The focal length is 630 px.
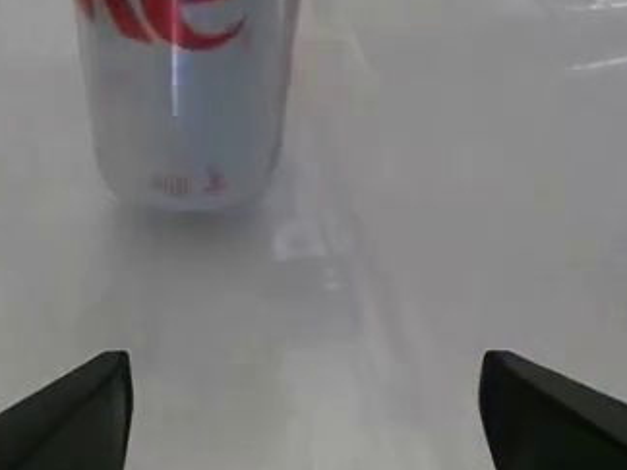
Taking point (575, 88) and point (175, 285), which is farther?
point (575, 88)

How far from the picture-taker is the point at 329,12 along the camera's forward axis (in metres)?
0.327

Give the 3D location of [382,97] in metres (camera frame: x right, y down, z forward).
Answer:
(0.030, -0.061, 0.290)

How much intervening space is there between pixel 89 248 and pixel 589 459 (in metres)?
0.186

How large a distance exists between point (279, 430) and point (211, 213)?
0.293ft

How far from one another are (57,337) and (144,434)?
46mm

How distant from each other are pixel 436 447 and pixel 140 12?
0.484 ft

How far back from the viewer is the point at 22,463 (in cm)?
6.4

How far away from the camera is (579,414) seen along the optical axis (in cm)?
8.1

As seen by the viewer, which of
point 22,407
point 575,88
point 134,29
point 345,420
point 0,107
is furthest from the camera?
point 575,88

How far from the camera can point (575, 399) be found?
0.086m

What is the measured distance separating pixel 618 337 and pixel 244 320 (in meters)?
0.126

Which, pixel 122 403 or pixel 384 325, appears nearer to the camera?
pixel 122 403

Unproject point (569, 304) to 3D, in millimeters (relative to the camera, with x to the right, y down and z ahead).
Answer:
(89, 25, 228)

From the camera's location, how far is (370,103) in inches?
11.29

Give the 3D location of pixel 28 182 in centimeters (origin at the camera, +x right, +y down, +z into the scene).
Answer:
(-11.2, -2.1, 24.1)

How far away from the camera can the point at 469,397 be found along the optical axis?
201 millimetres

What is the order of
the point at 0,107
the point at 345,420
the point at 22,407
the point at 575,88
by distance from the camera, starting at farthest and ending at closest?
1. the point at 575,88
2. the point at 0,107
3. the point at 345,420
4. the point at 22,407

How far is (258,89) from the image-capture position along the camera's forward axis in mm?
188

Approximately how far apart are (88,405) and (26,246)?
16.1 centimetres

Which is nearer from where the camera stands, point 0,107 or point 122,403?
point 122,403

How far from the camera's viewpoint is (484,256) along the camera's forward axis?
0.780 feet

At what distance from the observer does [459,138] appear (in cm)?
27.8
